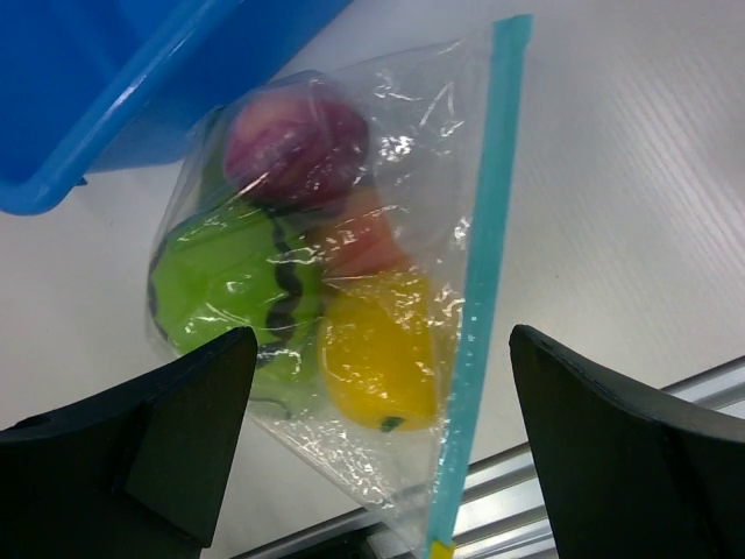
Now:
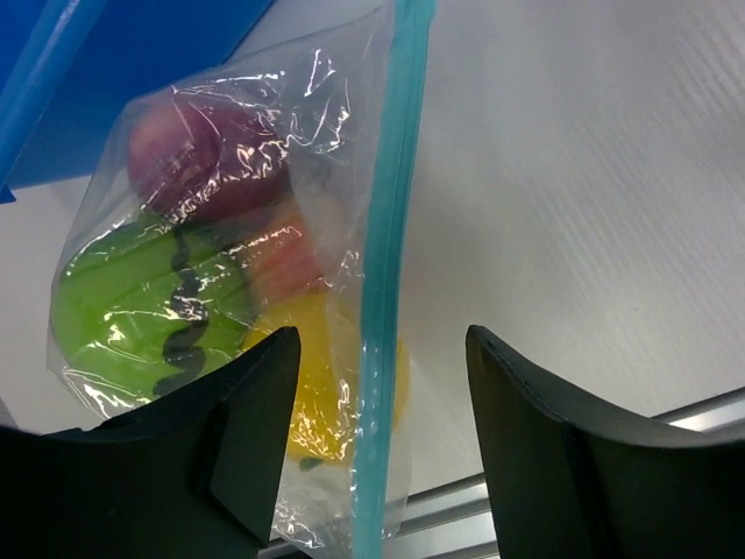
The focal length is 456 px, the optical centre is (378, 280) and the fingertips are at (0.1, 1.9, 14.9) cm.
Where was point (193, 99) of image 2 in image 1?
[309, 94]
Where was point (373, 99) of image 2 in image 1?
[476, 103]
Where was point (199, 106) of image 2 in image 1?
[314, 100]
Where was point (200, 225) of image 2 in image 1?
[297, 208]
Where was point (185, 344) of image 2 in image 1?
[285, 312]
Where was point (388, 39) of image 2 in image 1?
[487, 55]
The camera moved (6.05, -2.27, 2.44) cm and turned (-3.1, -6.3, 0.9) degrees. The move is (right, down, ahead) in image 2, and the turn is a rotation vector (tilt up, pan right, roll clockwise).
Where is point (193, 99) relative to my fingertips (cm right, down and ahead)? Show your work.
In image 1: (309, 94)
Lens distortion: small
With the camera's turn undone = (309, 94) rotated by (3.1, 6.3, -0.9) degrees = (355, 68)
Shift in x = 355 − 193 = 162 px
Pixels from centre = 355 − 378 = -23 px
Depth = (focal length × move right − pixels from centre × move ahead) ÷ shift = (456 × 6.05 − (-23) × 2.44) ÷ 162 = (2758.8 − (-56.12)) ÷ 162 = 2814.92 ÷ 162 = 17.4 cm
Right of the camera = (x − centre x) × depth ÷ focal length = (193 − 378) × 17.4 ÷ 456 = -7.1 cm
Down from the camera = (y − centre y) × depth ÷ focal length = (99 − 280) × 17.4 ÷ 456 = -6.9 cm
From the fingertips = (right, down, depth) − fingertips = (-7.1, -6.9, 17.4) − (0.1, 1.9, 14.9) = (-7.2, -8.8, 2.5) cm
Would closing now pinch that exact spot? no
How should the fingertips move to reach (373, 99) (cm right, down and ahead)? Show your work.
In image 1: (476, 103)
Lens distortion: small
With the camera's turn undone = (476, 103) rotated by (3.1, 6.3, -0.9) degrees = (530, 66)
Shift in x = 530 − 373 = 157 px
Pixels from centre = 530 − 378 = 152 px
Depth = (focal length × move right − pixels from centre × move ahead) ÷ shift = (456 × 6.05 − 152 × 2.44) ÷ 157 = (2758.8 − 370.88) ÷ 157 = 2387.92 ÷ 157 = 15.2 cm
Right of the camera = (x − centre x) × depth ÷ focal length = (373 − 378) × 15.2 ÷ 456 = -0.2 cm
Down from the camera = (y − centre y) × depth ÷ focal length = (99 − 280) × 15.2 ÷ 456 = -6.0 cm
From the fingertips = (right, down, depth) − fingertips = (-0.2, -6.0, 15.2) − (0.1, 1.9, 14.9) = (-0.3, -7.9, 0.3) cm
Would closing now pinch that exact spot? no
